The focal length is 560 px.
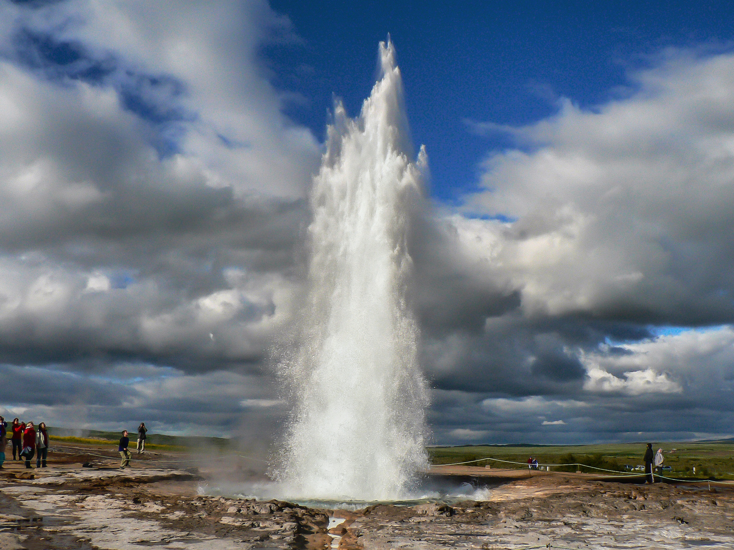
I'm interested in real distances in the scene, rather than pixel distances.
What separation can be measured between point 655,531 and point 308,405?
12.0 meters

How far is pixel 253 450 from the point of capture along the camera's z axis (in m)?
37.3

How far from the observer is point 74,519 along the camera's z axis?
1276 centimetres

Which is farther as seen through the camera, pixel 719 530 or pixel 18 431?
pixel 18 431

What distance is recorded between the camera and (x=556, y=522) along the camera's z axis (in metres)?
13.9

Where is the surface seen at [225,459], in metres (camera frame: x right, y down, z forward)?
(-9.53, 12.40, 37.28)

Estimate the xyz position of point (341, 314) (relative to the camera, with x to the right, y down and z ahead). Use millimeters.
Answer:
(-1019, 1584, 21984)

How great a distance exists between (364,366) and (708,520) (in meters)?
11.3

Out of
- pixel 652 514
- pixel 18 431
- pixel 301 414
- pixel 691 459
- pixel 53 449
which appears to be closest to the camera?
pixel 652 514

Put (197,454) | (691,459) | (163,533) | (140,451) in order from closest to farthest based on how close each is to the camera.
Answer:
(163,533) < (140,451) < (197,454) < (691,459)

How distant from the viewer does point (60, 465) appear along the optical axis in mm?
25547

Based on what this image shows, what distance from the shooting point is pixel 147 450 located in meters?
54.3

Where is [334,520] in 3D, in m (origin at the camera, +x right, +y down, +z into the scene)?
(-0.83, 6.26, 14.17)

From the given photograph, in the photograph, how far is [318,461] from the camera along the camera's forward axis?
1970cm

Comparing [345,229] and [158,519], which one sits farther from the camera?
[345,229]

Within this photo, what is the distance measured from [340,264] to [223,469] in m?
14.1

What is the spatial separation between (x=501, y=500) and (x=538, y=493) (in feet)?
8.59

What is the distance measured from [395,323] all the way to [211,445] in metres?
46.3

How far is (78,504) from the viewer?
48.1 feet

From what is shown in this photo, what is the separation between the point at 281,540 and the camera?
11.1 meters

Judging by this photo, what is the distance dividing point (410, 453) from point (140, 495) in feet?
29.0

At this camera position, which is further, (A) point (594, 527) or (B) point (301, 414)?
(B) point (301, 414)

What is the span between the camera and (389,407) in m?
20.0
